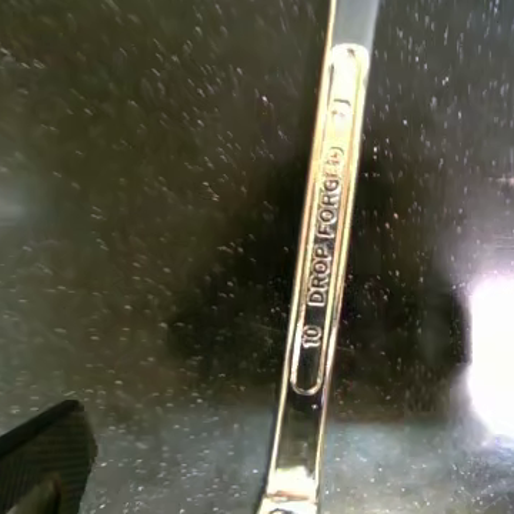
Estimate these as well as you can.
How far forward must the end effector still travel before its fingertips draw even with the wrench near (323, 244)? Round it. To be level with the wrench near (323, 244), the gripper must still advance 4 centimetres.
